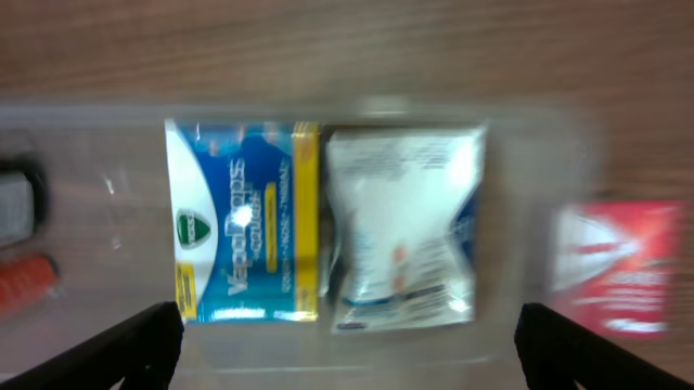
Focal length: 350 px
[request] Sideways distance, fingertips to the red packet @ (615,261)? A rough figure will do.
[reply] Should be 16cm to the right.
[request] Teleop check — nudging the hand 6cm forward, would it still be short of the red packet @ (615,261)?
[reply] Yes
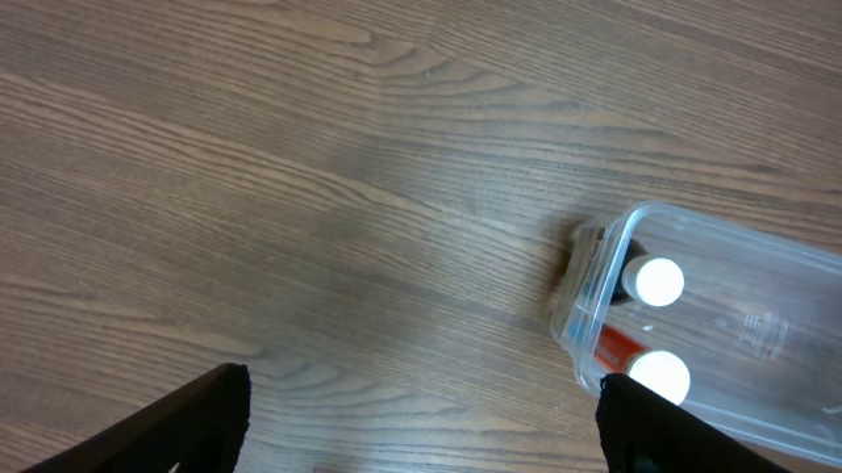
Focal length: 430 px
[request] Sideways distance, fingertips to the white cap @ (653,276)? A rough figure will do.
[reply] Should be 14cm to the right.
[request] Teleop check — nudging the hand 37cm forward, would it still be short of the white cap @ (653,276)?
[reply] No
